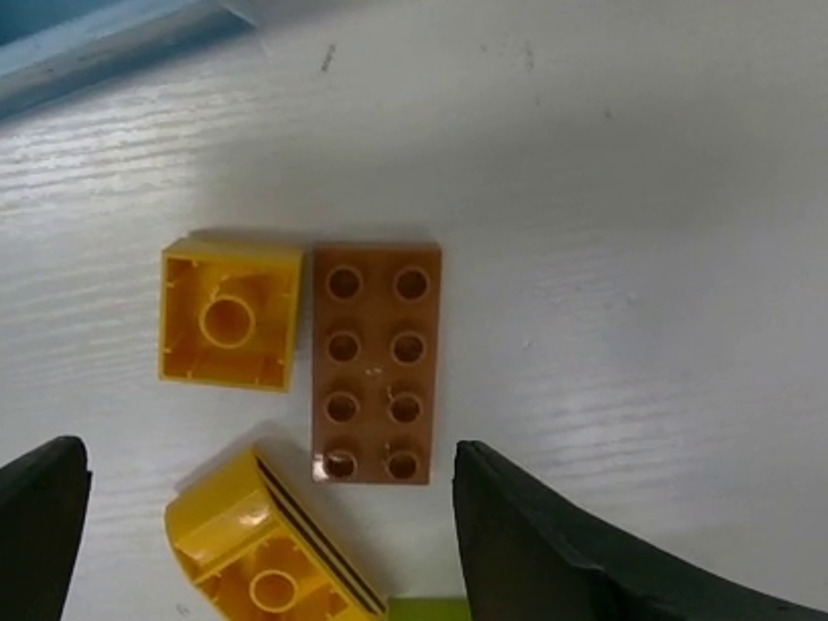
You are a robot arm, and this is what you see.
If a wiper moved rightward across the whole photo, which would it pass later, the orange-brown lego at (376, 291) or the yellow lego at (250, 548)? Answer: The orange-brown lego.
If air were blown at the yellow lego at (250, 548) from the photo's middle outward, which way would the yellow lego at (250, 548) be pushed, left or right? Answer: Left.
